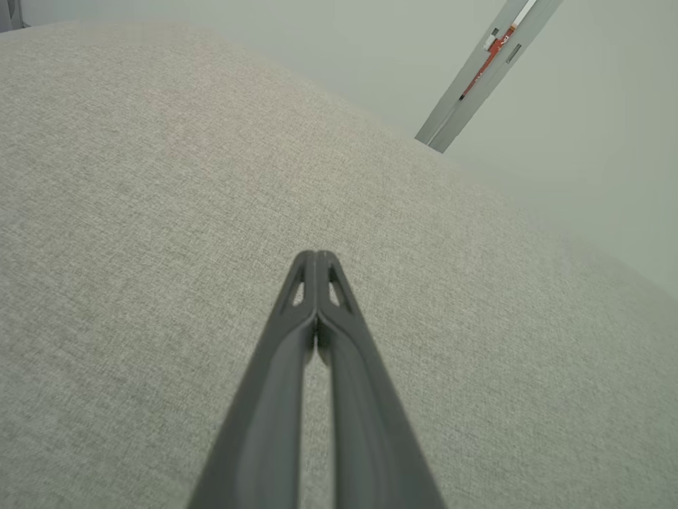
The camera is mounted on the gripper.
<question>distance camera the surface at (428, 248)
In m, please.</question>
<answer>0.274 m</answer>
<question>Compute the depth of the surface at (562, 441) in camera coordinates. In m, please.</question>
<answer>0.215 m</answer>
<question>distance from camera to the surface at (57, 154), in m?</question>
<answer>0.179 m</answer>
<question>Which one is closer to the lens, the surface at (42, 194) or the surface at (352, 174), in this image?</question>
<answer>the surface at (42, 194)</answer>
<question>depth check: the surface at (26, 469) beyond the surface at (105, 272)? Yes or no?</question>
<answer>no</answer>
<question>need distance the surface at (57, 154) to the surface at (352, 174)
In m, please.</question>
<answer>0.210 m</answer>
<question>Checking: how far is the surface at (26, 469) from the surface at (42, 194), in m?</question>
<answer>0.129 m</answer>
